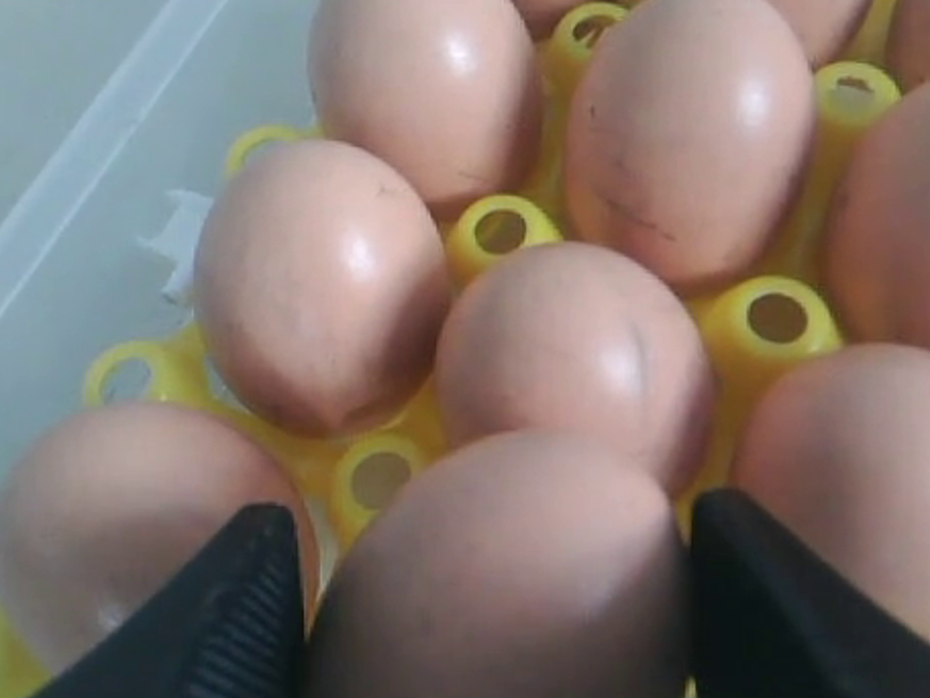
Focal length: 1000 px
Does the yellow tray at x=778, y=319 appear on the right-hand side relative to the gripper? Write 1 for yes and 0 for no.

1

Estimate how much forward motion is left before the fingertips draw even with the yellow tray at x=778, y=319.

4.9 cm

